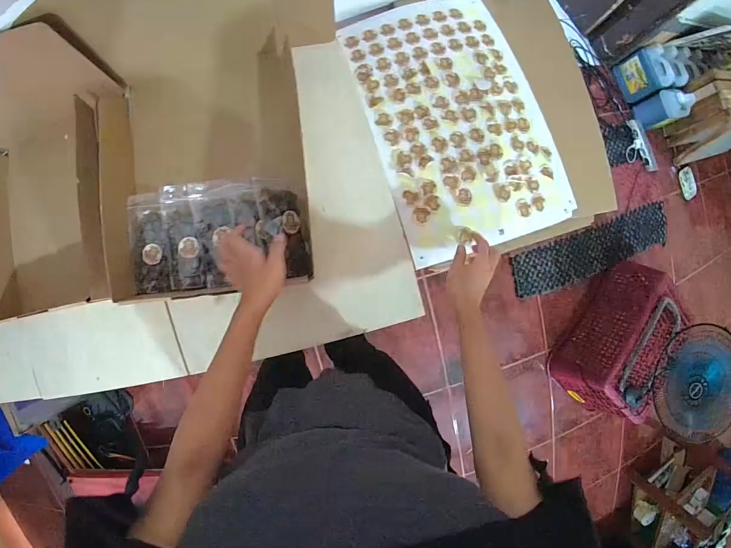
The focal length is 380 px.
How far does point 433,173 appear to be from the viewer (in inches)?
24.28

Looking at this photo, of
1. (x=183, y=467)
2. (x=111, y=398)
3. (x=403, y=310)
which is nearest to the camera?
(x=183, y=467)

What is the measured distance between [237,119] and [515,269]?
1044 millimetres

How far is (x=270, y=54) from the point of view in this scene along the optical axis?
541 millimetres

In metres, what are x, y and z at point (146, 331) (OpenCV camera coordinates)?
(-0.385, 0.107, 0.581)

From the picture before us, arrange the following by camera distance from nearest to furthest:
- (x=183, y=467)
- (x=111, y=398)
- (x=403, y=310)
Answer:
(x=183, y=467)
(x=403, y=310)
(x=111, y=398)

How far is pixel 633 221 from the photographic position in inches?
51.35

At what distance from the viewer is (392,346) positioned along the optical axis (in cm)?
126.6

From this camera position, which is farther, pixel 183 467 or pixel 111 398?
pixel 111 398

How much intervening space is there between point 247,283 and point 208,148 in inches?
12.04

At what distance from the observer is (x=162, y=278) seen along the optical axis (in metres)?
0.54

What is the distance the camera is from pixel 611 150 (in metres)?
1.30

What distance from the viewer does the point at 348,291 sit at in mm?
606

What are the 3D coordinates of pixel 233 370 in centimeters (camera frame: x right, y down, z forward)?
(-13.5, 10.2, 36.3)

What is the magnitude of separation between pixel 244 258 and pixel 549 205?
531 millimetres

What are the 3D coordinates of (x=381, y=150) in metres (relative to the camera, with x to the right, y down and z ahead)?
(0.029, -0.206, 0.610)

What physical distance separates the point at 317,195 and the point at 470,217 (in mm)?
257

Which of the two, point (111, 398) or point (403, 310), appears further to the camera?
point (111, 398)

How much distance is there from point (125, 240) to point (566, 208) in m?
0.79

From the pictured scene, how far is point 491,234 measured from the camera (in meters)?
0.62

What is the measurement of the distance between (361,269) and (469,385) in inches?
10.31

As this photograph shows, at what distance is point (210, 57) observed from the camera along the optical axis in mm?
538
